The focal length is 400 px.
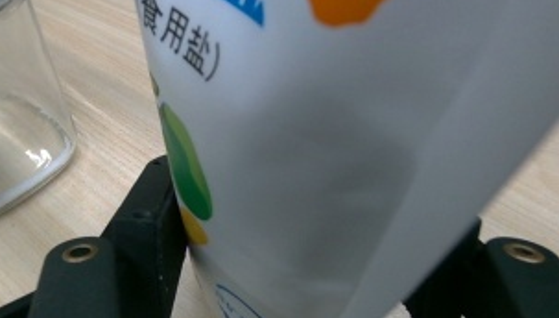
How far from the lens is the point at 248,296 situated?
0.074 meters

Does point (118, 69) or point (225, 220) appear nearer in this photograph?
point (225, 220)

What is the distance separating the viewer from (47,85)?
0.600 feet

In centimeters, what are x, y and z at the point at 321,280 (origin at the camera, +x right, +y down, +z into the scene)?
(0.7, 1.9, 6.4)

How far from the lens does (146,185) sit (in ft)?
0.271

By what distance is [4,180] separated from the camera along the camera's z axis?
142mm

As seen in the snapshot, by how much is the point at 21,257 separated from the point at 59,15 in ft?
0.544

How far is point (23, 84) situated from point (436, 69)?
0.197 m

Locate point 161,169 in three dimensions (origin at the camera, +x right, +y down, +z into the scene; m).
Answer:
(-0.027, 0.002, 0.090)

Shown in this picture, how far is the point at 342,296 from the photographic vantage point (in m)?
0.066

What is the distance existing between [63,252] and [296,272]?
39 mm

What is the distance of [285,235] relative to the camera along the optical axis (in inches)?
2.44

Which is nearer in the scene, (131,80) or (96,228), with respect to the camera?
(96,228)

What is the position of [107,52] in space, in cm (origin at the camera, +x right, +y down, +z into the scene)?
(-9.2, -5.7, 20.8)

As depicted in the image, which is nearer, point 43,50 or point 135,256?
point 135,256

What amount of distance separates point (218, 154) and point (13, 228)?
11.1 cm

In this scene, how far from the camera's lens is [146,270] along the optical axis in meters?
0.072

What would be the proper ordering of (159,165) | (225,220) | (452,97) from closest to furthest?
(452,97), (225,220), (159,165)

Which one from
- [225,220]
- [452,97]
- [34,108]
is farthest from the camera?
[34,108]

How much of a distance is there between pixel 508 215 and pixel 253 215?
132 millimetres

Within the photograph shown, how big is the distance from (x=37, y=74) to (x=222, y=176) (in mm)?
173

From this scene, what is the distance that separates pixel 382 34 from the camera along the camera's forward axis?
0.042 m

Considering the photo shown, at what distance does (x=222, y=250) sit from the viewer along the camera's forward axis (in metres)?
0.072
